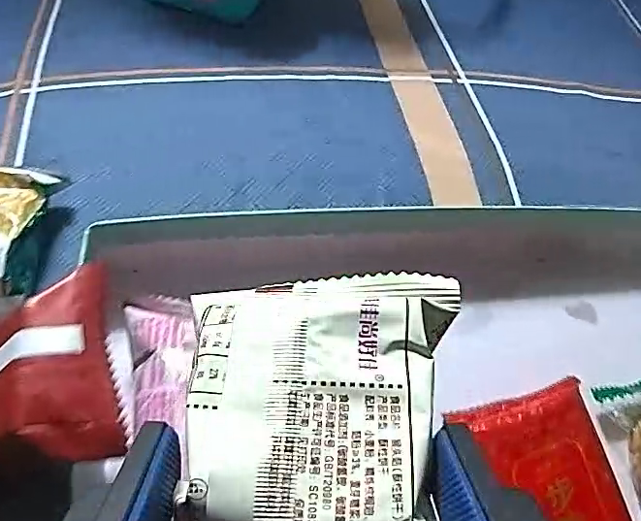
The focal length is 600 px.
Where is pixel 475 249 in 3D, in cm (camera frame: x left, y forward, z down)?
(-6.7, 25.3, -0.5)

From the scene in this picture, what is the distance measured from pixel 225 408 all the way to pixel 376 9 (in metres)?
0.31

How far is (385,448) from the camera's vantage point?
0.11m

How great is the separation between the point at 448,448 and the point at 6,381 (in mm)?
124

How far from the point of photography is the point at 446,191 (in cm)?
27.9

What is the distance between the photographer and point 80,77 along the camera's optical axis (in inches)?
11.28

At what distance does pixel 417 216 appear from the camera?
0.24 metres

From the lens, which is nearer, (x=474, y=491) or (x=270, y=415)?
(x=474, y=491)

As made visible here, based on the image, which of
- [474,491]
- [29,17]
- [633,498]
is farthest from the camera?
[29,17]

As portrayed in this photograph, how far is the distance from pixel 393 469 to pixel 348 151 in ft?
0.65

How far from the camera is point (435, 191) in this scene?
0.28 m

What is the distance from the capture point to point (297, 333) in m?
0.13

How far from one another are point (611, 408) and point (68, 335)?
21.4 centimetres

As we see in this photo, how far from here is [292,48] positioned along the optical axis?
0.32 metres

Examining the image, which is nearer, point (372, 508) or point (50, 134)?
point (372, 508)

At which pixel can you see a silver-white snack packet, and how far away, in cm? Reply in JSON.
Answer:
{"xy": [318, 443], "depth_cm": 11.1}

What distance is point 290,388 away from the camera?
0.12m

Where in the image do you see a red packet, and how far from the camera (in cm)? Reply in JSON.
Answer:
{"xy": [30, 385], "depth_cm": 15.1}

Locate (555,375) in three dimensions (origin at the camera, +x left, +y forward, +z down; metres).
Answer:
(-0.099, 0.235, 0.048)
